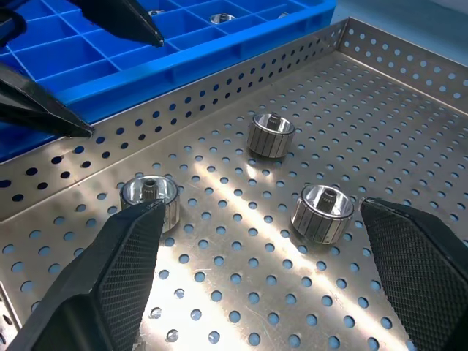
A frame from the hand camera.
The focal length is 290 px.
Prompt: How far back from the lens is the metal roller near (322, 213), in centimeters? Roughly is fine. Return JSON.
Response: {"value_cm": 19}

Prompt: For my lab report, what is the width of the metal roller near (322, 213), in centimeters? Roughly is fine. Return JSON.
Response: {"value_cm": 4}

